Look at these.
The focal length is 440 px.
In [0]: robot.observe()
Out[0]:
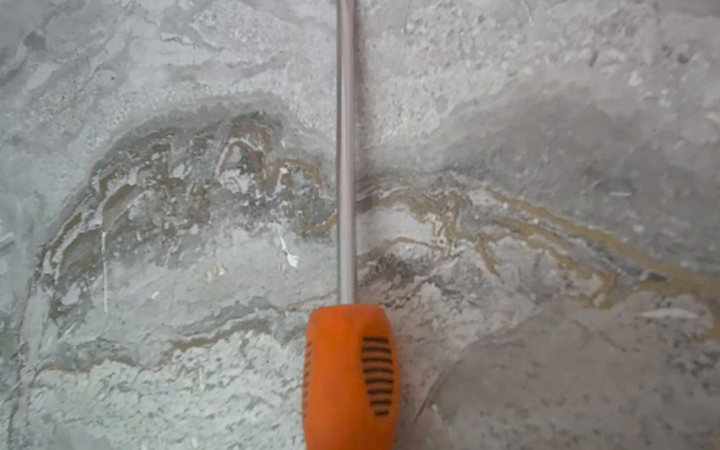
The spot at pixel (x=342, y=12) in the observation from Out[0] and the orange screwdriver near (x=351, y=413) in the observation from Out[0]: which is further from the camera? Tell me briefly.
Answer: The spot at pixel (x=342, y=12) in the observation from Out[0], I'd say.
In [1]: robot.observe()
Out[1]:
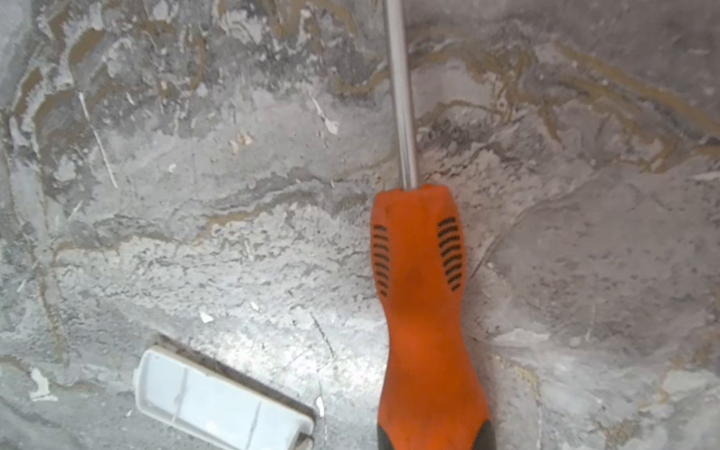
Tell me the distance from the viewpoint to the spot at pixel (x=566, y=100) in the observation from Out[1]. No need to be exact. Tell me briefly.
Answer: I'd say 102 mm.
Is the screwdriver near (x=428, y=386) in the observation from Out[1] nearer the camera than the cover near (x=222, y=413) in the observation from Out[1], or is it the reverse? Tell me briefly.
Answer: The screwdriver sits closer.
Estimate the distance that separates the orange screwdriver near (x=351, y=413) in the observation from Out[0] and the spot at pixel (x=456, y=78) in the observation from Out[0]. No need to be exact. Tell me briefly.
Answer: About 84 mm apart.
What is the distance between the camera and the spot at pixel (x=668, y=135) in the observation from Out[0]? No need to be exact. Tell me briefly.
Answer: The depth is 96 mm.
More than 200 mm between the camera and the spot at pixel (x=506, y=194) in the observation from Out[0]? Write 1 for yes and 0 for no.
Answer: 0
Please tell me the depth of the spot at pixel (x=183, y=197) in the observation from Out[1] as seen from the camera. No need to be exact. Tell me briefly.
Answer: Close to 134 mm.
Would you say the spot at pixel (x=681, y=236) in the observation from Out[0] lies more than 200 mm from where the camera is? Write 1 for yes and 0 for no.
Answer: 0
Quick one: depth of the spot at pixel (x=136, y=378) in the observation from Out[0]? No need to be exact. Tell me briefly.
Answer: I'd estimate 138 mm.
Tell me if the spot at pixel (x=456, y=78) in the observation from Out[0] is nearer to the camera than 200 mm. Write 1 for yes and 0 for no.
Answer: 1
